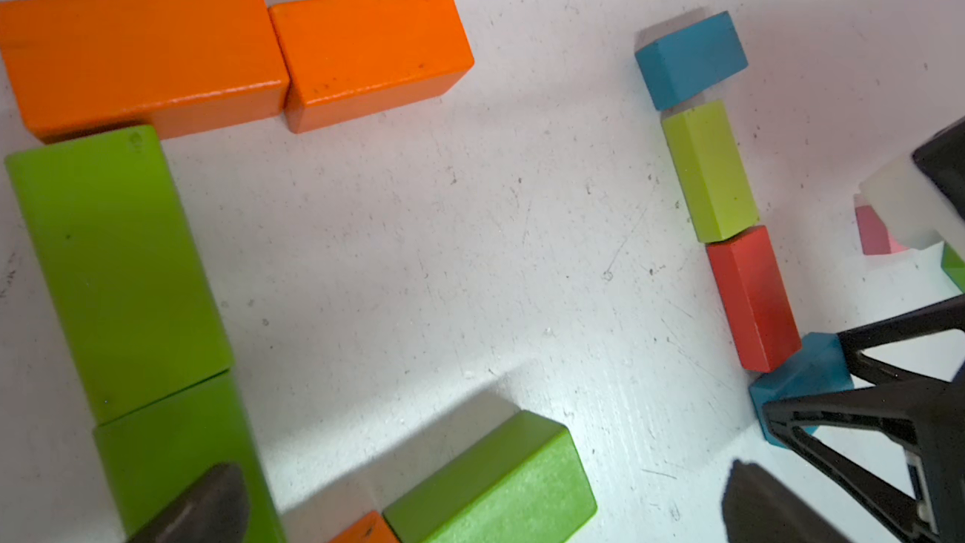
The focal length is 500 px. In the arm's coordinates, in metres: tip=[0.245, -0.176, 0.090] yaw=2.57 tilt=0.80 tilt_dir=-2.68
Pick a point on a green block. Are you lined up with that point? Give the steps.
Green block: pixel (499, 507)
Going straight down, the gripper lands at: (372, 421)
Offset right in the image ≈ 0.032 m
Offset up in the image ≈ -0.021 m
Image right, in the arm's axes = (cos(yaw), sin(yaw)) = (cos(2.57), sin(2.57)) = (-0.841, 0.541)
Image up, in the arm's axes = (-sin(yaw), cos(yaw)) = (-0.541, -0.841)
Move = offset right × image right + offset up × image up = 0.032 × (-0.841, 0.541) + (-0.021) × (-0.541, -0.841) = (-0.016, 0.035) m
Goal = tip + move = (0.245, -0.176) + (-0.016, 0.035) = (0.229, -0.141) m
Distance to move = √((-0.016)² + 0.035²) = 0.038 m
Lined up (within 0.02 m)? 0.038 ≥ 0.02, so no
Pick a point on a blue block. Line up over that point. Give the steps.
Blue block: pixel (697, 56)
Going straight down, the gripper lands at: (372, 421)
Offset right in the image ≈ 0.144 m
Offset up in the image ≈ 0.142 m
Image right, in the arm's axes = (cos(yaw), sin(yaw)) = (cos(2.57), sin(2.57)) = (-0.841, 0.541)
Image up, in the arm's axes = (-sin(yaw), cos(yaw)) = (-0.541, -0.841)
Move = offset right × image right + offset up × image up = 0.144 × (-0.841, 0.541) + 0.142 × (-0.541, -0.841) = (-0.198, -0.042) m
Goal = tip + move = (0.245, -0.176) + (-0.198, -0.042) = (0.047, -0.218) m
Distance to move = √((-0.198)² + (-0.042)²) = 0.202 m
Lined up before the move (within 0.02 m)? 0.202 ≥ 0.02, so no
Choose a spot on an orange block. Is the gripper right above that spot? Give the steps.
Orange block: pixel (168, 56)
Going straight down, the gripper lands at: (372, 421)
Offset right in the image ≈ -0.063 m
Offset up in the image ≈ 0.090 m
Image right, in the arm's axes = (cos(yaw), sin(yaw)) = (cos(2.57), sin(2.57)) = (-0.841, 0.541)
Image up, in the arm's axes = (-sin(yaw), cos(yaw)) = (-0.541, -0.841)
Move = offset right × image right + offset up × image up = -0.063 × (-0.841, 0.541) + 0.090 × (-0.541, -0.841) = (0.004, -0.110) m
Goal = tip + move = (0.245, -0.176) + (0.004, -0.110) = (0.249, -0.286) m
Distance to move = √(0.004² + (-0.110)²) = 0.110 m
Lined up (within 0.02 m)? 0.110 ≥ 0.02, so no
